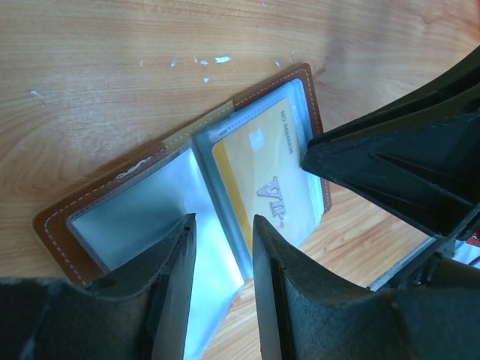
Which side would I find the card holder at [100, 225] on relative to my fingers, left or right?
Left, I think.

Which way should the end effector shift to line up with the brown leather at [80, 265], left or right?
Left!

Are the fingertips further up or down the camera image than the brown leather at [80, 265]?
In the camera image, the fingertips appear further up.

